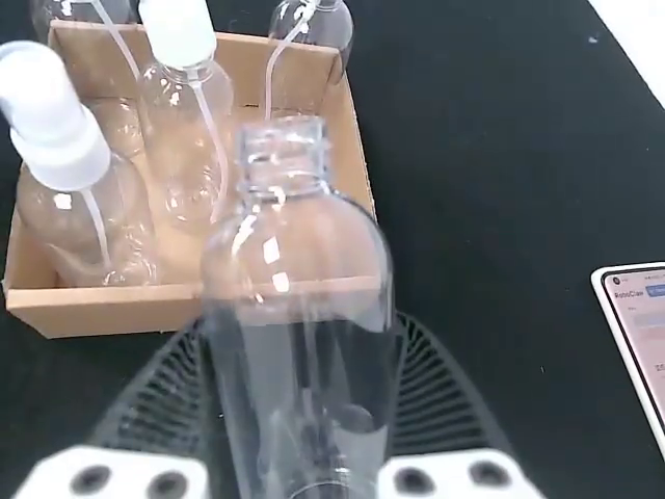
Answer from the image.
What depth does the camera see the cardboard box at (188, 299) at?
19.9 centimeters from the camera.
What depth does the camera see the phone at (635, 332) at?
29.3 centimeters from the camera.
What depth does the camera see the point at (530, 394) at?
26.4 centimeters from the camera.
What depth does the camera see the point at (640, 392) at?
27.5 centimeters from the camera.
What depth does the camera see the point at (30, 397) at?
21.4 centimeters from the camera.
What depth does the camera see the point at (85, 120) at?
14.0 centimeters from the camera.
